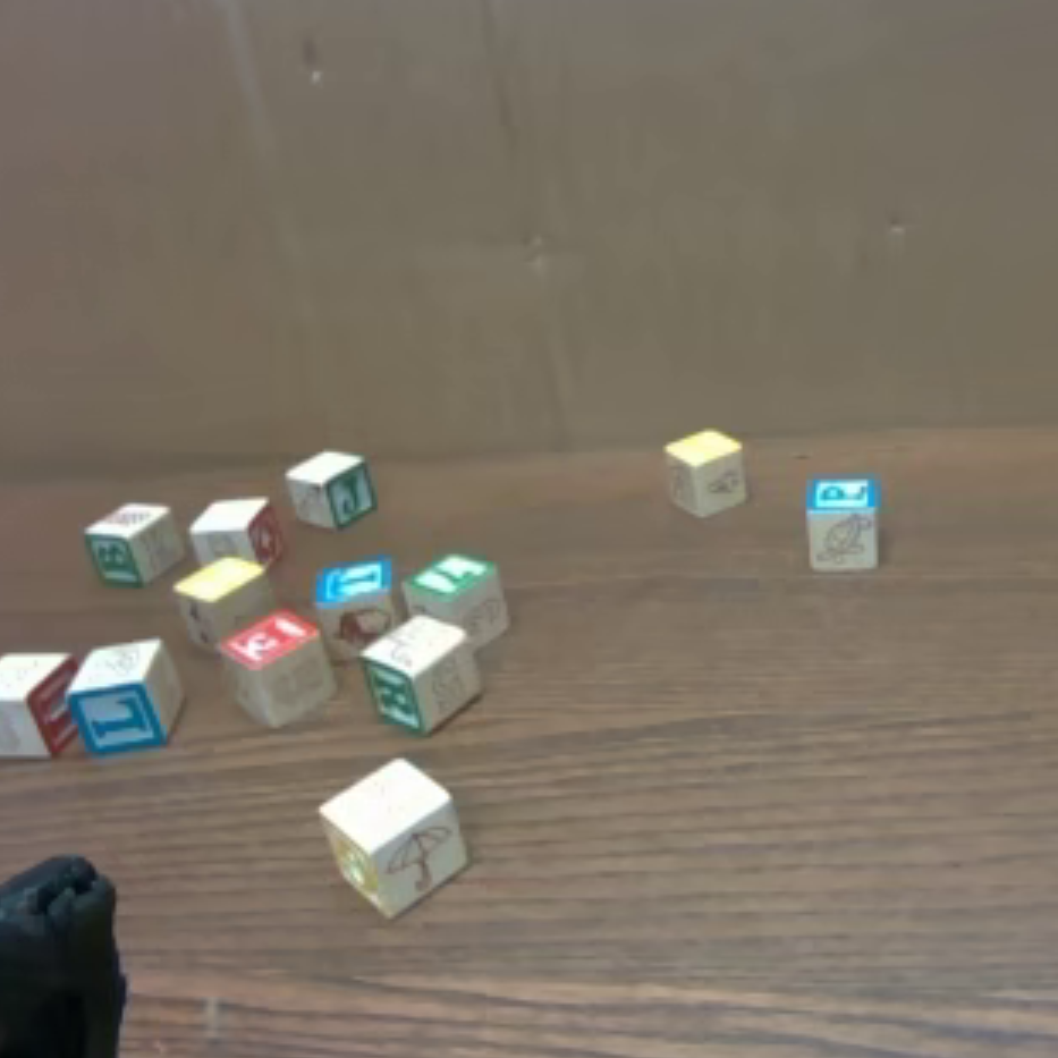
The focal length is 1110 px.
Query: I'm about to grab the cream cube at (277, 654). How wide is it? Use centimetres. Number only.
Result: 3.5
